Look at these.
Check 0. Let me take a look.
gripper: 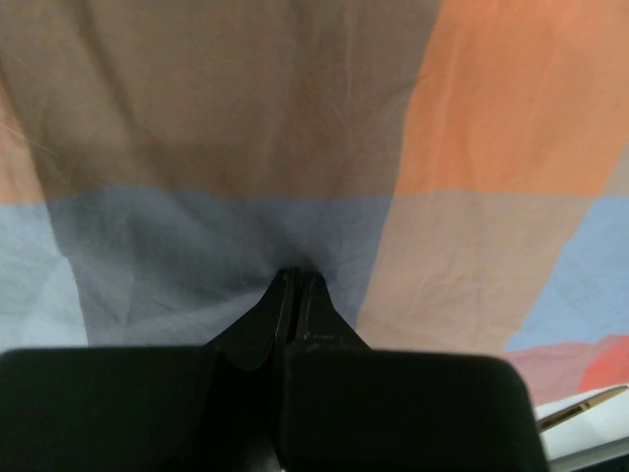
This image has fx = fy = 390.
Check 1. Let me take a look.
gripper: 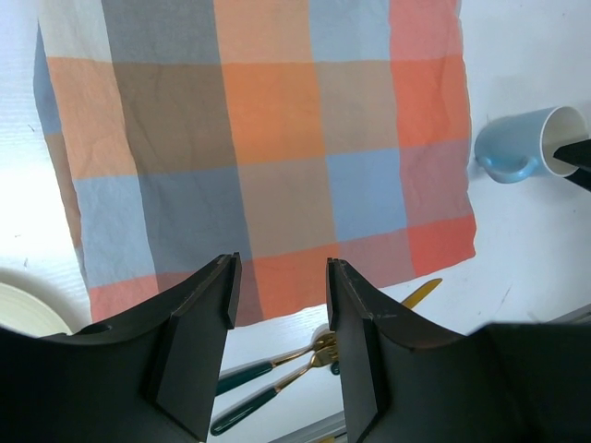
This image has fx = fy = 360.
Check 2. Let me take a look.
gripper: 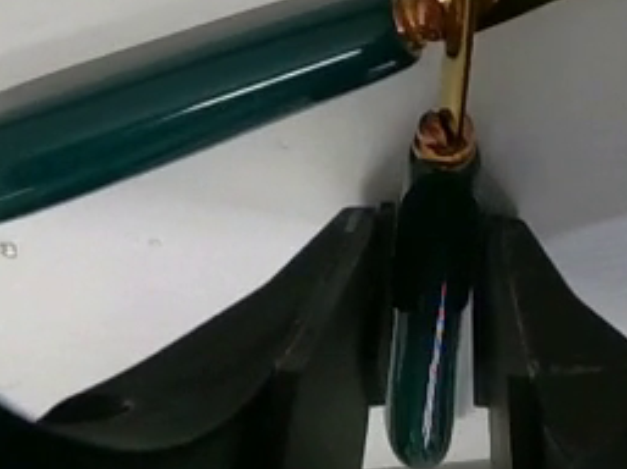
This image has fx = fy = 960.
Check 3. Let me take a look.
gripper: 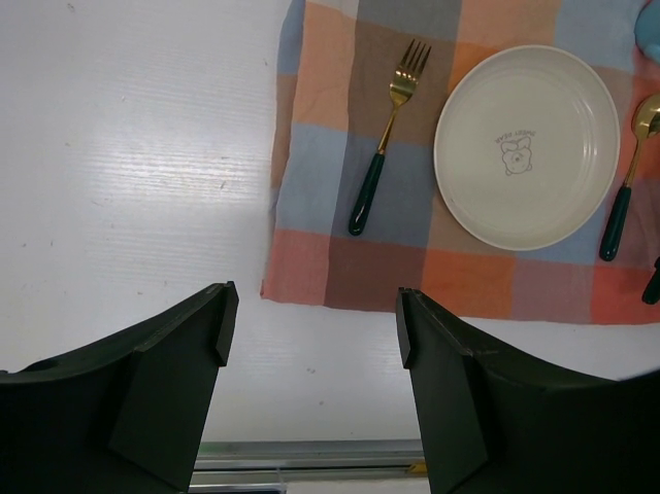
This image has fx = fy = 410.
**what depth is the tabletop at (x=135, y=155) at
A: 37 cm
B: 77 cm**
A

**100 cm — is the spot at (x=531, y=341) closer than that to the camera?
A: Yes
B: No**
A

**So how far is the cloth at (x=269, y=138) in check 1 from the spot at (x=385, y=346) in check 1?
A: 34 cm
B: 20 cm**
A

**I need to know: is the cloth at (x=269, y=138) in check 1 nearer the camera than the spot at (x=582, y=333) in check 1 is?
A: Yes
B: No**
B

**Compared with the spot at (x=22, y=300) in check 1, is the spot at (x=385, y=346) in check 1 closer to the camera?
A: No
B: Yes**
B

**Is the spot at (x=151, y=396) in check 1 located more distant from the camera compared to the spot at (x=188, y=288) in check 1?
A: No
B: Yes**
A

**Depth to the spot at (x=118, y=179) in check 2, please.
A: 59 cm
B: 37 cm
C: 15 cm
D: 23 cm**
C

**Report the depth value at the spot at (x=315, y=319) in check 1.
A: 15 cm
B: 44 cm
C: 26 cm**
B

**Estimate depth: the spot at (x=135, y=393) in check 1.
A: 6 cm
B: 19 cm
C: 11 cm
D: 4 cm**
A

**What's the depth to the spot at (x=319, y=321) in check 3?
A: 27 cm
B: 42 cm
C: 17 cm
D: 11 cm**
B

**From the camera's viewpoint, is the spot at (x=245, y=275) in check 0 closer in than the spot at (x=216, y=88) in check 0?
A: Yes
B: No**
B

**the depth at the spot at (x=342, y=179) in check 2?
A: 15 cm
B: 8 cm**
A

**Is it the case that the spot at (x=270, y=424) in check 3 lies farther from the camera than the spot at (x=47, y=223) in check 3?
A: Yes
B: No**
A

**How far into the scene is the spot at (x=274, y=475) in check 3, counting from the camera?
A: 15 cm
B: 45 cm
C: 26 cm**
B

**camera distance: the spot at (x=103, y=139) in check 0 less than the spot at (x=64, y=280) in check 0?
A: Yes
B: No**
A

